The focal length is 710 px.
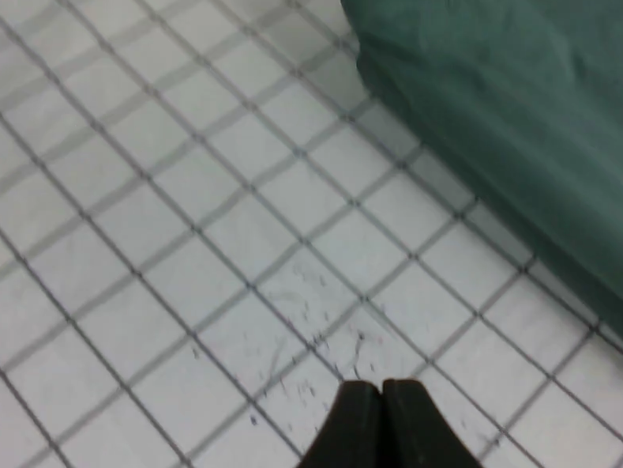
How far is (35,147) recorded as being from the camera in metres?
0.437

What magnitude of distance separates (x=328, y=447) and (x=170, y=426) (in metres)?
0.269

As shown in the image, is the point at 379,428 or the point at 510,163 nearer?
the point at 379,428

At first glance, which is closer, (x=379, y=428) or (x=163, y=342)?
(x=379, y=428)

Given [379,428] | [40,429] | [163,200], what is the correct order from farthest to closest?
[163,200], [40,429], [379,428]

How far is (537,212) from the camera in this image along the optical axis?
369 millimetres

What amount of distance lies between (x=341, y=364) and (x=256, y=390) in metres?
0.044

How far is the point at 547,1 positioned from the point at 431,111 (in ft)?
0.529

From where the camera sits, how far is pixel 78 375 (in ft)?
1.181

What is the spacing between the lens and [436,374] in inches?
14.01

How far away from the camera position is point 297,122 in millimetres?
447

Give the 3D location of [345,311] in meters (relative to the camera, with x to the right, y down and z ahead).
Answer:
(0.018, 0.041, 0.375)

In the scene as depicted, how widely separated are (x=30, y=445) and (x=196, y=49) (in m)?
0.266

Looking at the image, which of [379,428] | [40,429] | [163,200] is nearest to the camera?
[379,428]

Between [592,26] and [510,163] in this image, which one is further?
[592,26]

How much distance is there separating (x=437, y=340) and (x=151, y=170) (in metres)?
0.194

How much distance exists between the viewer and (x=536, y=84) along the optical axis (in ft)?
1.363

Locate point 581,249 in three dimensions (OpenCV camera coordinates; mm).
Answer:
(137, 8, 355)

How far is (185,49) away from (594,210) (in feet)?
0.919

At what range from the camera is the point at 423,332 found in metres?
0.369

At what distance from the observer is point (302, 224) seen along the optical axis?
1.332 ft

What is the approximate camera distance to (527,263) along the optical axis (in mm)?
392

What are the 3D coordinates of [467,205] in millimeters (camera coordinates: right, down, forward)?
(91, -17, 413)
